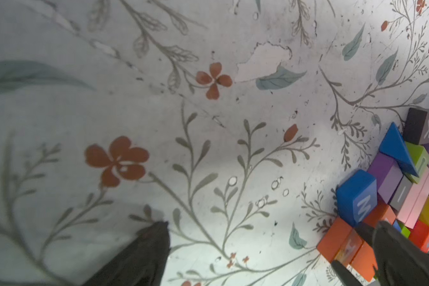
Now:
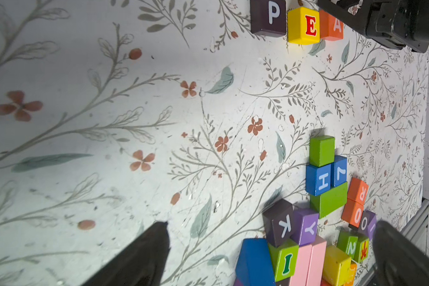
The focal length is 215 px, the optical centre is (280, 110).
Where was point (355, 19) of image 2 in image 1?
moved
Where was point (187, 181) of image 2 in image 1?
[395, 17]
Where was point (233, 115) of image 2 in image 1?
out of view
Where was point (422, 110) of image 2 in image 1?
out of view
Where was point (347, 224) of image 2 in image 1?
out of view
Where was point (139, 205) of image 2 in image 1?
[370, 4]
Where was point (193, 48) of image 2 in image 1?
out of view
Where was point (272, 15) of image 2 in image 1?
out of view
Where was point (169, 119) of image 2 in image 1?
out of view
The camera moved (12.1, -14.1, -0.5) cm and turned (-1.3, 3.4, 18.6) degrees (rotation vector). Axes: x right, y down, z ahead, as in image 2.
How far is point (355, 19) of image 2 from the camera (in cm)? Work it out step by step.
Match in image 1: it moved, so can't triangulate
Depth by eye: about 19.5 cm
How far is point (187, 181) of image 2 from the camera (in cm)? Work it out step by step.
Match in image 1: (395, 17)
Lens distortion: small, but non-square pixels can throw off triangulation
Depth by eye: about 16.5 cm
